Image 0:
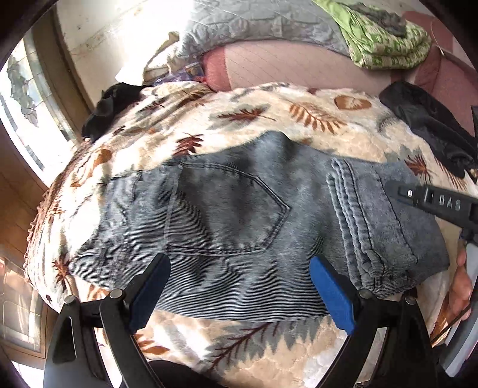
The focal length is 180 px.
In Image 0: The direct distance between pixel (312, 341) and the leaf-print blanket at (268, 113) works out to 41.4 cm.
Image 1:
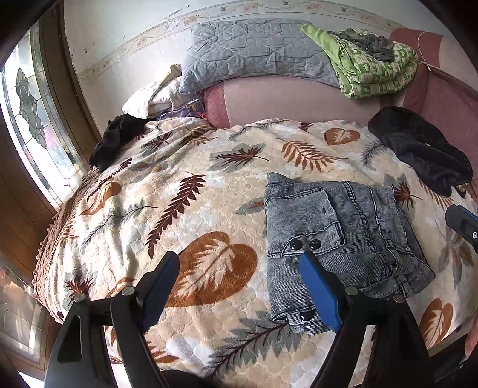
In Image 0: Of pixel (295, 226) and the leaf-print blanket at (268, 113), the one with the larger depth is the leaf-print blanket at (268, 113).
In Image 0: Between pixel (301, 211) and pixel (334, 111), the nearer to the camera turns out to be pixel (301, 211).
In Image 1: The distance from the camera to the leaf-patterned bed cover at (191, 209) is 34.3 cm.
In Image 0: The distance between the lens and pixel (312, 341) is 12.6 cm.
